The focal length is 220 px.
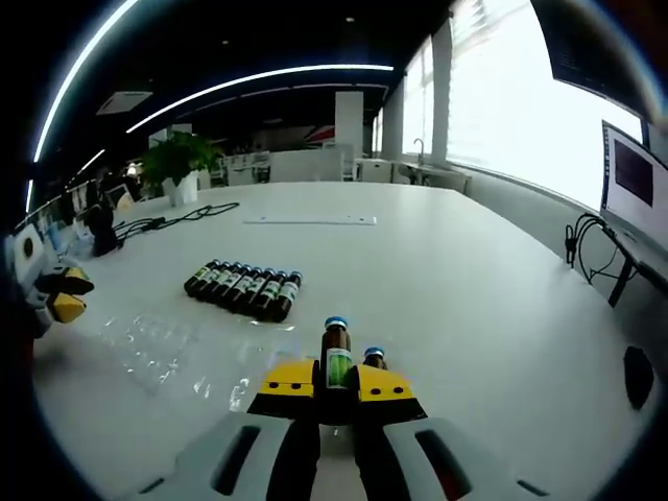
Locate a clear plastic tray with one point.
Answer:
(157, 340)

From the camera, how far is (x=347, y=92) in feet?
13.698

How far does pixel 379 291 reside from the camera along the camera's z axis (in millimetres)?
249

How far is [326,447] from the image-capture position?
9.8 centimetres

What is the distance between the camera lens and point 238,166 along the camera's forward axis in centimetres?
411.7

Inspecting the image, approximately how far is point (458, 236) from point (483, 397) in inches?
13.70

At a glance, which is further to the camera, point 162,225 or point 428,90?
point 428,90

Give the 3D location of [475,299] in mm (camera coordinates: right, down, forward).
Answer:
(160, 50, 229)

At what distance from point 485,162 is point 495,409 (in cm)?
181.5

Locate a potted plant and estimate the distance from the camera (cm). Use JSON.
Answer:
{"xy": [174, 162], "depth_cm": 60.0}

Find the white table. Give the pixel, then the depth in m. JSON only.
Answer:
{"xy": [470, 303], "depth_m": 0.223}

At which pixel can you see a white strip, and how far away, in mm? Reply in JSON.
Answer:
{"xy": [309, 219], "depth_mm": 479}

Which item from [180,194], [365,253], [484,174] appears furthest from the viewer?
[484,174]

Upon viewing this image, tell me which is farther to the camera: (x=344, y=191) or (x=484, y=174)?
(x=484, y=174)

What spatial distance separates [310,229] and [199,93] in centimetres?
520.7

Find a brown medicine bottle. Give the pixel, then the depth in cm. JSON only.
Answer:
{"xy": [334, 350], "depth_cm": 11.0}

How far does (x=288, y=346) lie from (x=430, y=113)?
122.96 inches

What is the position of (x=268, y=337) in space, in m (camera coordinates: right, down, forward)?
(-0.067, 0.073, 0.184)

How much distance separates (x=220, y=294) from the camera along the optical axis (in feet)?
0.710

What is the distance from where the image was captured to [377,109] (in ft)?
16.045

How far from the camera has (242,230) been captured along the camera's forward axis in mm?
432

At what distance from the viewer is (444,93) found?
1752 millimetres
